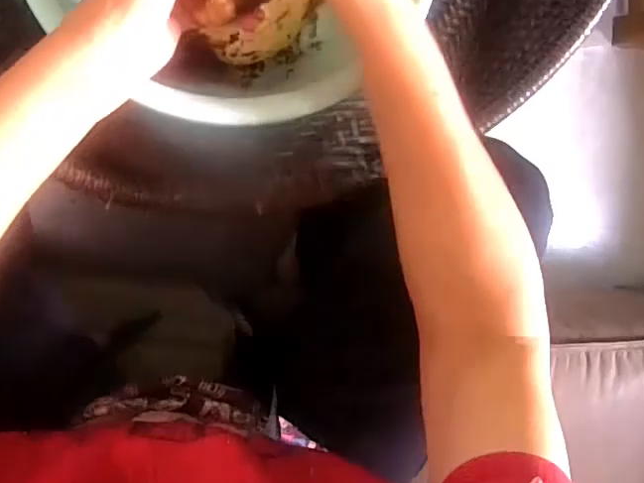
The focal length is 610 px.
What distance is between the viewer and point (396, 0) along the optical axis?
29.2 centimetres

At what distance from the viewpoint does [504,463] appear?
11.26 inches

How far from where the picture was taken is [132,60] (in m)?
0.300

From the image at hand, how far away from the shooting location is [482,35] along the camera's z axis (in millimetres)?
499

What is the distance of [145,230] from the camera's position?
78.8cm

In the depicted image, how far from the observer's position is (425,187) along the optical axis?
33.7cm
